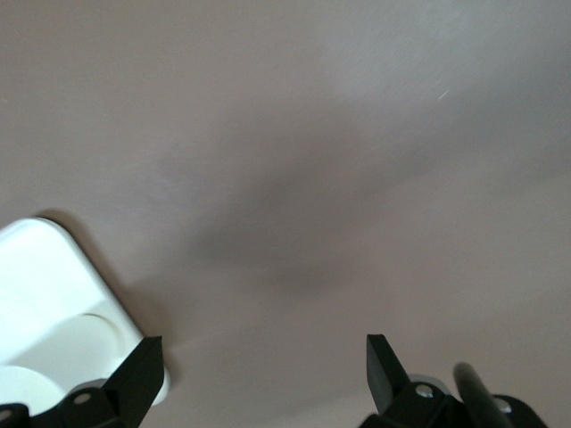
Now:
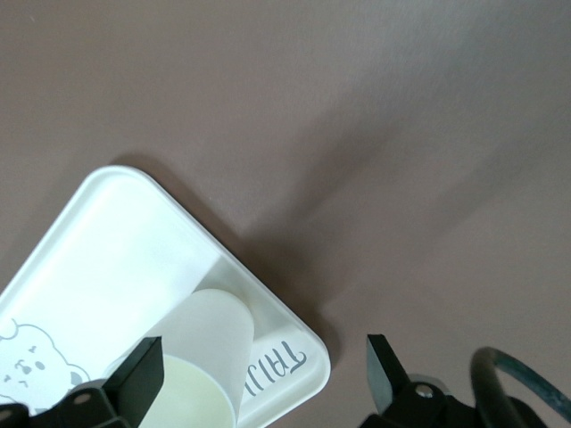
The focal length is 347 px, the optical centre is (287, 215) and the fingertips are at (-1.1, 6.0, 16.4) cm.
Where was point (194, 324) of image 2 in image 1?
[63, 343]
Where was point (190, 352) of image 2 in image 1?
[55, 370]
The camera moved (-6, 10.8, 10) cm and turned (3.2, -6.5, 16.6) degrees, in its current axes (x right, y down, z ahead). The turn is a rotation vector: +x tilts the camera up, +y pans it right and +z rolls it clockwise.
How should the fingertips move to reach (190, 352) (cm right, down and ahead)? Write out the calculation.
In image 1: (55, 370)
Lens distortion: small
With the camera's turn undone = (55, 370) rotated by (-3.2, 6.5, -16.6) degrees = (155, 437)
Shift in y = 437 - 352 = 85 px
Pixels from centre = 437 - 215 = 222 px
Depth = (focal length × move down - pixels from centre × move ahead) / shift = (347 × 10.8 - 222 × 10) / 85 = (3747.6 - 2220) / 85 = 1527.6 / 85 = 18.0 cm
Right of the camera = (x - centre x) × depth / focal length = (190 - 287) × 18.0 / 347 = -5.0 cm
Down from the camera = (y - centre y) × depth / focal length = (352 - 215) × 18.0 / 347 = 7.1 cm
From the fingertips = (right, down, depth) - fingertips = (-5.0, 7.1, 18.0) - (-1.1, 6.0, 16.4) = (-3.9, 1.1, 1.6) cm
Between the fingers? no
